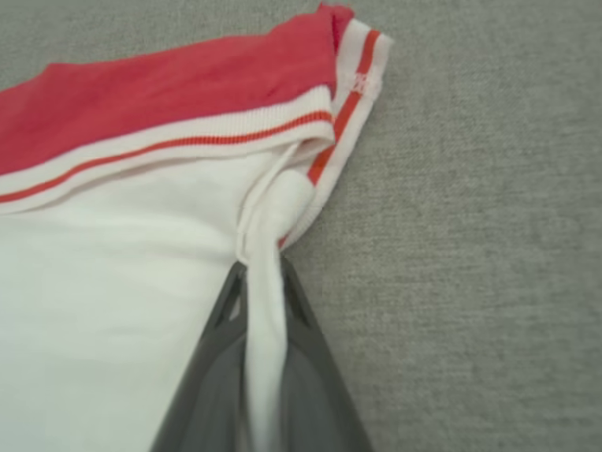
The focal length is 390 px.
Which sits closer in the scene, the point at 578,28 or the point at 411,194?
the point at 411,194

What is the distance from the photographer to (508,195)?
108 millimetres

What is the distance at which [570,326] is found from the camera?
3.63 inches

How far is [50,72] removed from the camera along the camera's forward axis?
12.8 centimetres

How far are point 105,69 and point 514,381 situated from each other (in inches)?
5.81

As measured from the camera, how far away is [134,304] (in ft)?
0.322

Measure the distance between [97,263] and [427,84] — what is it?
114mm

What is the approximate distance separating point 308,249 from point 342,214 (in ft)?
0.045

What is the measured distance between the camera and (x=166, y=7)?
6.65 inches

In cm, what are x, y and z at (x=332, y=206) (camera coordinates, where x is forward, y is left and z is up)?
(11.0, -0.9, 0.5)

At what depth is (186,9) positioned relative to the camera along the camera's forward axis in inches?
6.54

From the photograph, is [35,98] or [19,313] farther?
[35,98]

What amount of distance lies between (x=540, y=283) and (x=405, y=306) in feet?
0.102

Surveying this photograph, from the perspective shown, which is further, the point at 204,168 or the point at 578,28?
the point at 578,28

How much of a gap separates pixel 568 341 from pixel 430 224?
38 mm

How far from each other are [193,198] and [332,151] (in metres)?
0.042

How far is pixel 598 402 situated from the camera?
0.085 metres

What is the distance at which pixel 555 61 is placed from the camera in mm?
129

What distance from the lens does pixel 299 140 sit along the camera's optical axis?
109 millimetres

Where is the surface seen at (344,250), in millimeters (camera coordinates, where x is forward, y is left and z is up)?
(104, -11, -7)

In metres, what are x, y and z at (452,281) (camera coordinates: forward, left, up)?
(0.098, -0.036, -0.013)
